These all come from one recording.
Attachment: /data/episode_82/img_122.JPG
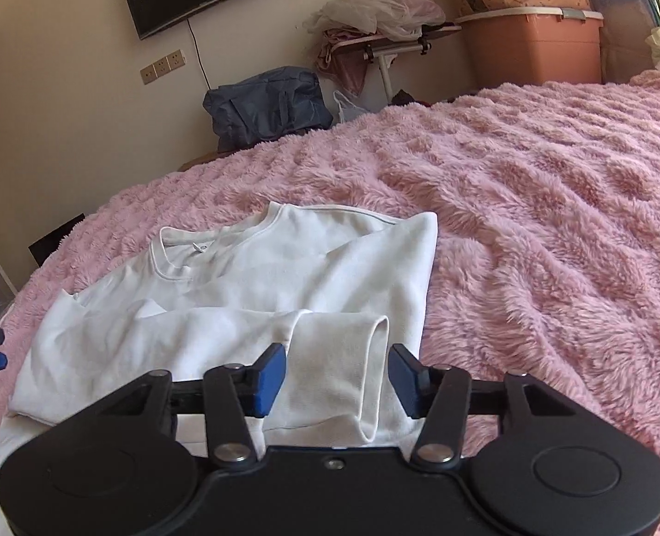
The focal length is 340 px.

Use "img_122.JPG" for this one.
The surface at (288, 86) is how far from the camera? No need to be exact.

124 cm

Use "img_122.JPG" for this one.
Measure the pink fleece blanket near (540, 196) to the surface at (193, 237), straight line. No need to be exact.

40 cm

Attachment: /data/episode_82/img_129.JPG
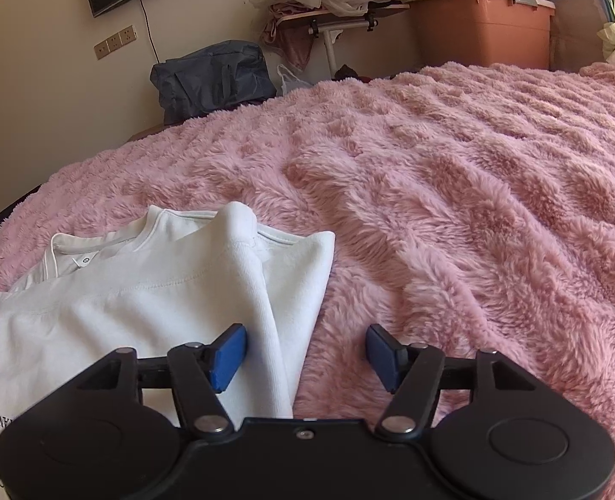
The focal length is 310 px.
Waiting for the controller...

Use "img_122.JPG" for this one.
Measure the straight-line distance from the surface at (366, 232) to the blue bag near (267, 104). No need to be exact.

121 cm

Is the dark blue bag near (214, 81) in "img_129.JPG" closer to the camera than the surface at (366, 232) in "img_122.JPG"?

no

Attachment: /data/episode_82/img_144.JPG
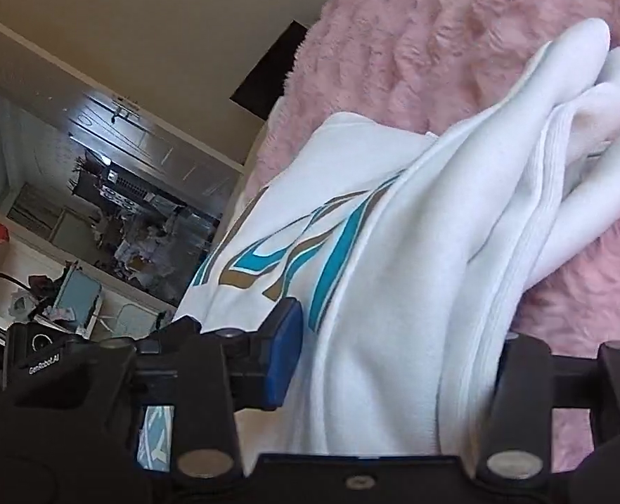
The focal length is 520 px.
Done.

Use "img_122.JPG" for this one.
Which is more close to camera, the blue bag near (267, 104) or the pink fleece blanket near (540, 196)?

the pink fleece blanket

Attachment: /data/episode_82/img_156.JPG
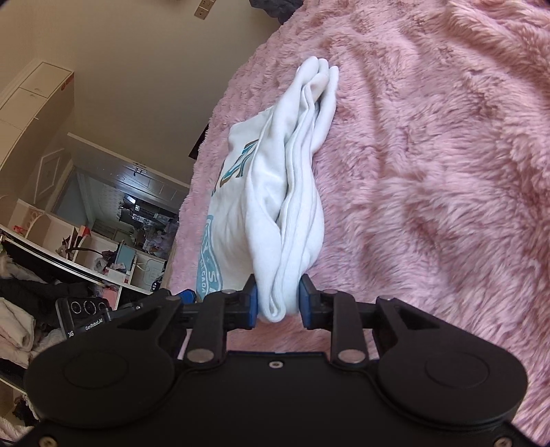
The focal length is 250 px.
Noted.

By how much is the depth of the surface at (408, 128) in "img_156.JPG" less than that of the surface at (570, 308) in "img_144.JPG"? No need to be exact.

6 cm

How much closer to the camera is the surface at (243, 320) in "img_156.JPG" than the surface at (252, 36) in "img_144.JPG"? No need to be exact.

209 cm

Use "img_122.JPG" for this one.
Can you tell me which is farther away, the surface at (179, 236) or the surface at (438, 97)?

the surface at (438, 97)

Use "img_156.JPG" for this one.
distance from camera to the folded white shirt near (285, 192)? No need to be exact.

15 cm

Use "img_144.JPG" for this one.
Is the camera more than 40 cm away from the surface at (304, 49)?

yes

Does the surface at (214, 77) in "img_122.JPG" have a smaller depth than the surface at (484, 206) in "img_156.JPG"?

no

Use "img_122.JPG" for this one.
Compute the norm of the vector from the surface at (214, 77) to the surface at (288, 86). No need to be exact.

45 cm

